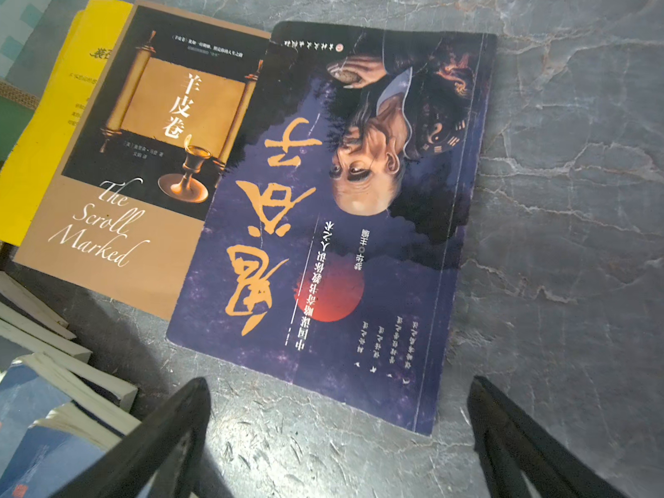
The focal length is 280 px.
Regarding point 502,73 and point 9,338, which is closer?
point 502,73

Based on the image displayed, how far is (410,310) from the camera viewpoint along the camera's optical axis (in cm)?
14.4

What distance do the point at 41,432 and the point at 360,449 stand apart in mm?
176

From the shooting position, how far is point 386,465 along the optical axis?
0.145 m

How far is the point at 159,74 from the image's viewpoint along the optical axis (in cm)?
21.3

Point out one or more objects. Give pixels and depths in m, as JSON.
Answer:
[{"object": "dark blue book", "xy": [336, 241], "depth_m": 0.160}]

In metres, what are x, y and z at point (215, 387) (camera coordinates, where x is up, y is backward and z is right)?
(-0.084, -0.187, -0.076)

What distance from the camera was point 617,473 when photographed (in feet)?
0.378

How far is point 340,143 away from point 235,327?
0.118 meters

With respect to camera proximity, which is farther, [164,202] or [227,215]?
[164,202]

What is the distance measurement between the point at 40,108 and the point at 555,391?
0.404 m

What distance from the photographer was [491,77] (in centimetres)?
15.5

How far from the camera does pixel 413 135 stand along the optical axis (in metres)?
0.162

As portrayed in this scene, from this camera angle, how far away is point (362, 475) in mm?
148

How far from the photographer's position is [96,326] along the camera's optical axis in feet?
0.773

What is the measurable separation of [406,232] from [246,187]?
0.331 feet

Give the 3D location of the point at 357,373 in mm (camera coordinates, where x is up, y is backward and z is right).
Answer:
(-59, -144, 14)

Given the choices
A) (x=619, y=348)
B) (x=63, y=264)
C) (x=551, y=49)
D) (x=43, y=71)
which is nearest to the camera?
(x=619, y=348)
